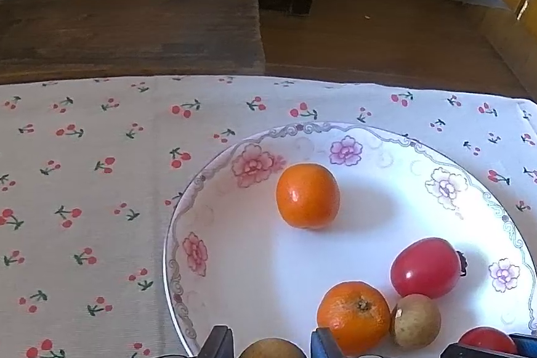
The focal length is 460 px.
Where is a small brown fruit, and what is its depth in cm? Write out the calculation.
Location: (415, 321)
Endpoints: (416, 294), (416, 350)
Span in pixels = 350 - 294 = 56 px
Physical span ≈ 2.5 cm
Distance from the camera = focal length · physical span / span in pixels = 460 · 2.5 / 56 = 20.5 cm
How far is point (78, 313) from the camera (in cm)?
20.7
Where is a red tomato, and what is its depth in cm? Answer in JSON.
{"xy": [426, 267], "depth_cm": 21.4}
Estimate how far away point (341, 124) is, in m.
0.264
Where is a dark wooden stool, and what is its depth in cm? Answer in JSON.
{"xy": [112, 32], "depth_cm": 35.1}
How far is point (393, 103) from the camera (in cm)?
33.0
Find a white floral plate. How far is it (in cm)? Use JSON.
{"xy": [217, 272], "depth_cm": 21.7}
